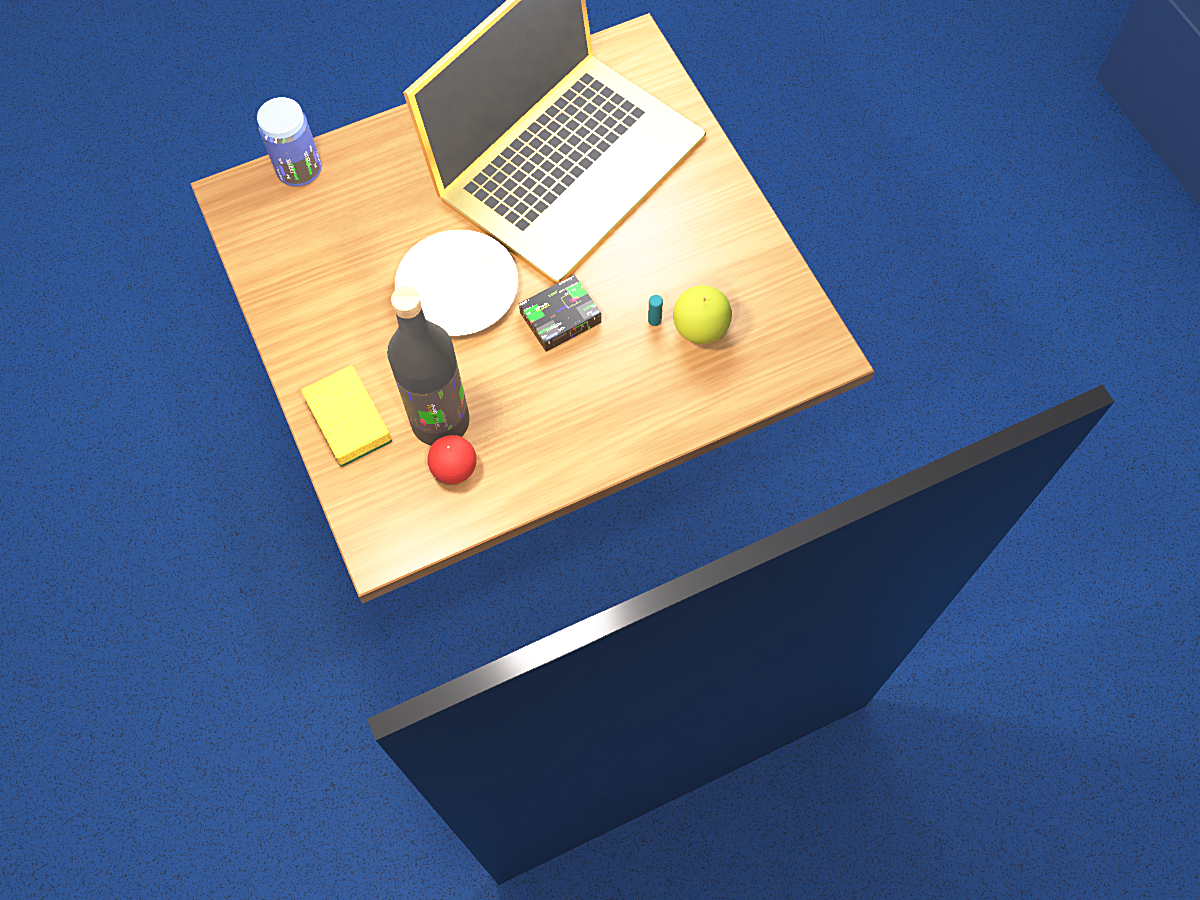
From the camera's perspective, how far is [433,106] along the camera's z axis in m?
1.64

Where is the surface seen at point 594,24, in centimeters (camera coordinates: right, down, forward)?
(-1.3, -100.8, 301.4)

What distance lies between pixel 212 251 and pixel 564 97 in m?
1.23

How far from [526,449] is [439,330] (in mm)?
235

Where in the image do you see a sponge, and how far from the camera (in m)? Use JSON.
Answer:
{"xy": [346, 415], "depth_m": 1.602}

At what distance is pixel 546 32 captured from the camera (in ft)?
5.70

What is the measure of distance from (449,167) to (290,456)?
3.319 feet

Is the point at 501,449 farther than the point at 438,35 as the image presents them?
No

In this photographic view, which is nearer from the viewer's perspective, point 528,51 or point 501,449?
point 501,449

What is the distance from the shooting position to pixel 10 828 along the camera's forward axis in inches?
89.42

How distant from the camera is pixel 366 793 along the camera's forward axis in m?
2.29

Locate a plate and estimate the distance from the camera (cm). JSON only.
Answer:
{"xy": [460, 279], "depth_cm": 171.2}

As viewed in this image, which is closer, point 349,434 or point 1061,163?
point 349,434

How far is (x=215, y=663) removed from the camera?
2391 mm

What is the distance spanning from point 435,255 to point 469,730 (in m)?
0.76

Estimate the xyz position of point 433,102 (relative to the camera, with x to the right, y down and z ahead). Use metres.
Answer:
(-0.214, -0.446, 1.631)

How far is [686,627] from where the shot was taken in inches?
47.44

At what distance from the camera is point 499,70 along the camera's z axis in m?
1.70

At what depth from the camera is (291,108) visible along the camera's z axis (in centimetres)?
168.5
